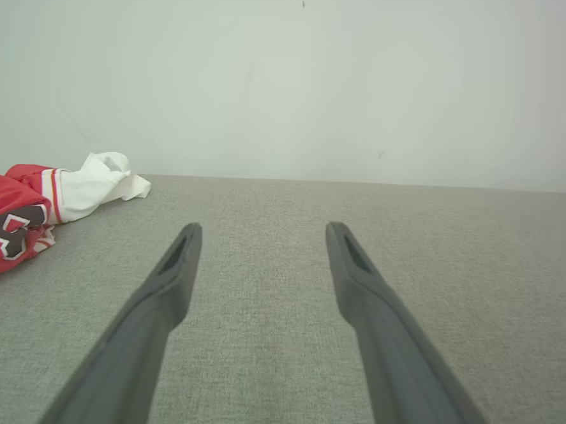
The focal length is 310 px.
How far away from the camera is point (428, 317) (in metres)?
0.240

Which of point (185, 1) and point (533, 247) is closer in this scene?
point (533, 247)

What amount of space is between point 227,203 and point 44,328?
0.727 ft

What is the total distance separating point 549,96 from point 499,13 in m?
0.201

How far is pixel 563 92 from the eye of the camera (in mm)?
616

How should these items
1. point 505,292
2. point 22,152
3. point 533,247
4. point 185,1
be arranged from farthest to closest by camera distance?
point 22,152 > point 185,1 > point 533,247 > point 505,292

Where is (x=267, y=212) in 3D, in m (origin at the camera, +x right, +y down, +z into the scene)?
(-0.018, 0.000, 0.357)

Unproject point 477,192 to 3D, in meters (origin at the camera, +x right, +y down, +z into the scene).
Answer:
(0.298, -0.029, 0.488)

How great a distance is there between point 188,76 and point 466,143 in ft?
1.827

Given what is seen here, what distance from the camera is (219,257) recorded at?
0.907 ft

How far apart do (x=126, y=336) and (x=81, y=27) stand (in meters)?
0.619

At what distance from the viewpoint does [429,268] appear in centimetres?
28.9

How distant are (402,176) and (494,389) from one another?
51.3 centimetres

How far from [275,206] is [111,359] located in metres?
0.318

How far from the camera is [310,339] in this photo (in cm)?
21.3

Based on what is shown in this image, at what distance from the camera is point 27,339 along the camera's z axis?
0.627 ft

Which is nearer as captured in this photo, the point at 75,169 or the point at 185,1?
the point at 185,1

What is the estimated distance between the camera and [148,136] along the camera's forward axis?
1.879ft

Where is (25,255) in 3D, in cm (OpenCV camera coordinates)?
(-22.3, 3.7, 24.3)

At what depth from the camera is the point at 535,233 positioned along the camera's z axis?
37.3cm

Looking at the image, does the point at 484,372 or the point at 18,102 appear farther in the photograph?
the point at 18,102

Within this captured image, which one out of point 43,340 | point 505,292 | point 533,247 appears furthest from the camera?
point 533,247

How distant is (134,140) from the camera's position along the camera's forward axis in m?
0.573
